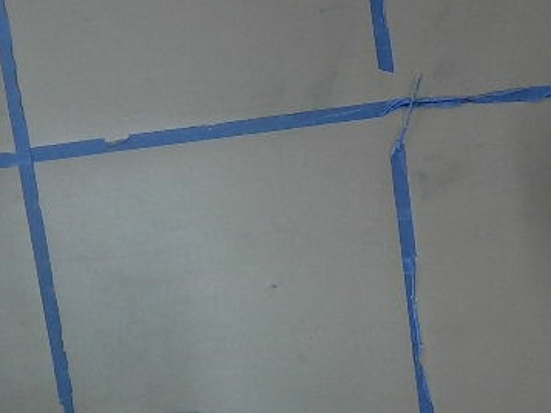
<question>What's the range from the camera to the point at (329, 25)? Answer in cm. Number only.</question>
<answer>45.9</answer>
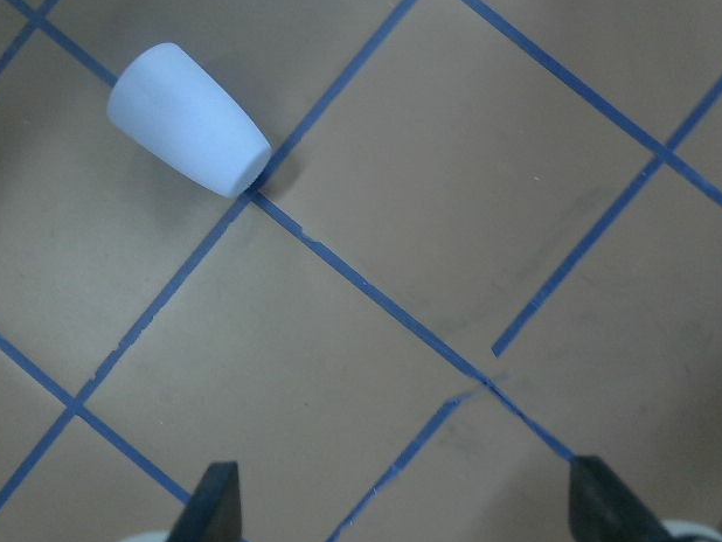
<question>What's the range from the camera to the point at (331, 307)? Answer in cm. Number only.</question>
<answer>45.6</answer>
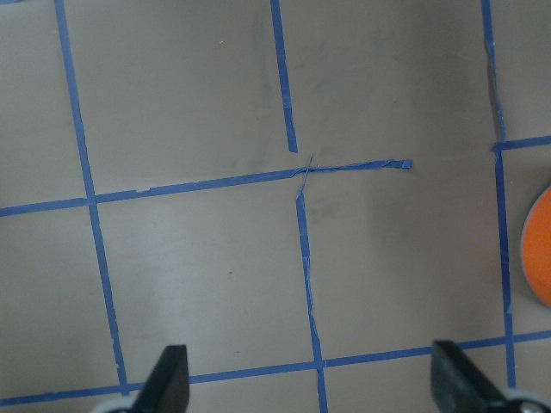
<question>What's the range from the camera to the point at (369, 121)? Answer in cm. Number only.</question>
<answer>46.4</answer>
